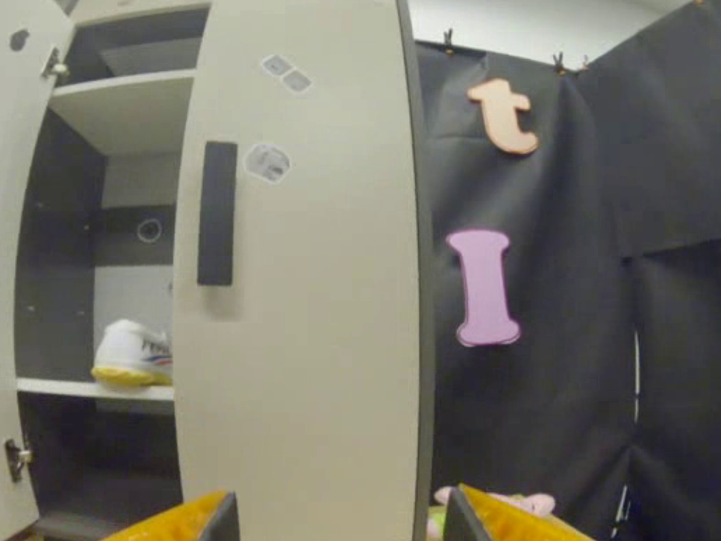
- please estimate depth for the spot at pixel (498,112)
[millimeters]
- 967 millimeters
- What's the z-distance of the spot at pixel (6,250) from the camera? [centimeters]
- 35.5 centimeters
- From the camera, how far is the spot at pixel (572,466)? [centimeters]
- 83.4 centimeters
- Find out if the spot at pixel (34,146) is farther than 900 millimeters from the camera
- No
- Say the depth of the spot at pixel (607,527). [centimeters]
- 82.4 centimeters
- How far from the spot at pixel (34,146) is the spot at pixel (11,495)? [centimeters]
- 43.7 centimeters
